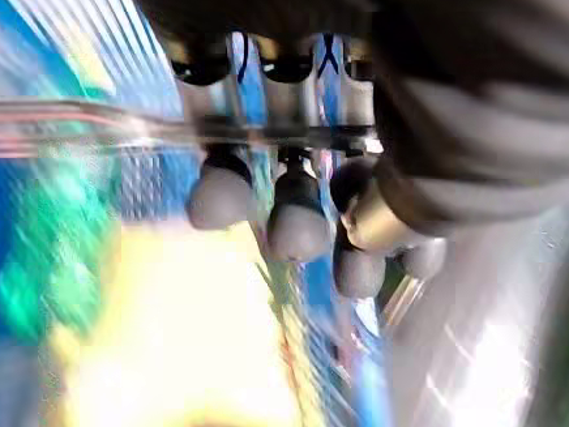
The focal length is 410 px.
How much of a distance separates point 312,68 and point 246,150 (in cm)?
3.7

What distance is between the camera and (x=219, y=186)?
0.395 feet

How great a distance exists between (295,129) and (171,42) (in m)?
0.043

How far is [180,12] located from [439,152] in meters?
0.054

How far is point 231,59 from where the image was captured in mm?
115

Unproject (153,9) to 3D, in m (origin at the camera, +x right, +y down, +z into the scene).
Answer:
(-0.025, -0.038, 0.084)

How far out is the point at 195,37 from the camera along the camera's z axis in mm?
92

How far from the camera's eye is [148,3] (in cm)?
8.2

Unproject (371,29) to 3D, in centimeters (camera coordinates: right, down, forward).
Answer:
(1.3, -2.8, 6.6)

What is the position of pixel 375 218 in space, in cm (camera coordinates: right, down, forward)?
(2.2, 0.1, 9.7)

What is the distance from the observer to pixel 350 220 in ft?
0.358

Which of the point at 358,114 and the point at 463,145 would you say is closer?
the point at 463,145

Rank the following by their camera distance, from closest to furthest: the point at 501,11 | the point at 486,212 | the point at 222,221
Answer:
the point at 501,11 → the point at 486,212 → the point at 222,221

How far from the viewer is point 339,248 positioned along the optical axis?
0.408 feet

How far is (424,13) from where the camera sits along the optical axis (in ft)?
0.181

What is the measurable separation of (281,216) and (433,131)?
6.5cm

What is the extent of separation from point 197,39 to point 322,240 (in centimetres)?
6.0

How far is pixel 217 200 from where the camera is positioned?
11.9 cm

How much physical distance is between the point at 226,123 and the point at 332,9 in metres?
0.060

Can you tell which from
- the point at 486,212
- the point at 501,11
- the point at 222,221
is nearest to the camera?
the point at 501,11

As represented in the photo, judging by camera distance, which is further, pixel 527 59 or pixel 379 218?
pixel 379 218

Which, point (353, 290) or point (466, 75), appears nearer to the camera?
point (466, 75)

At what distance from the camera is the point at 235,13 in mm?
79
